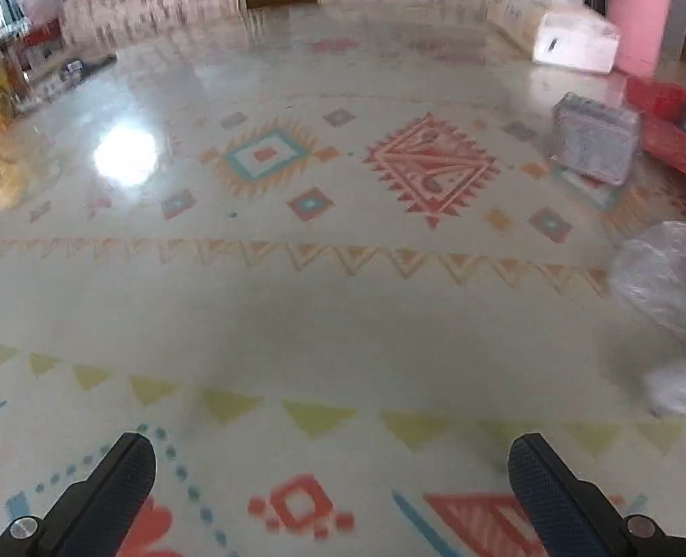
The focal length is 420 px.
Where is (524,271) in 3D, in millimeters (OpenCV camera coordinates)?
(75, -4, 162)

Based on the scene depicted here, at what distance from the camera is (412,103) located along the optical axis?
0.27 meters

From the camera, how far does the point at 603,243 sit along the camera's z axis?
0.561ft

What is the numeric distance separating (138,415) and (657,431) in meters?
0.18

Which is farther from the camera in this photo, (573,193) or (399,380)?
(573,193)

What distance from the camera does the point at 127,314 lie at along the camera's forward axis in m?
0.16

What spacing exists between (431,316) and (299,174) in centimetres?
10.8

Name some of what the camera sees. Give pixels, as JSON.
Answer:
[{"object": "pink flask", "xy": [643, 5]}]

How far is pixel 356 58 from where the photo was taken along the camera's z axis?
334 mm

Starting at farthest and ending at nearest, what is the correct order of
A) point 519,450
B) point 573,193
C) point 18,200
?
point 18,200, point 573,193, point 519,450

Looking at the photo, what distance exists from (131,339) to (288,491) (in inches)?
3.46

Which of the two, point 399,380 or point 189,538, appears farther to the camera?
point 399,380

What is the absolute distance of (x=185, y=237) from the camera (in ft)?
0.61

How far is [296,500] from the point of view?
109 mm

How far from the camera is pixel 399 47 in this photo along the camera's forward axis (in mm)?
354

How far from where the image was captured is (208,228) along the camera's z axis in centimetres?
19.0

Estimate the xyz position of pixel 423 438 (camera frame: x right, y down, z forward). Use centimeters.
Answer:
(2.5, 4.8, 11.9)

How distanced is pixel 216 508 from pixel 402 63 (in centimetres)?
34.3
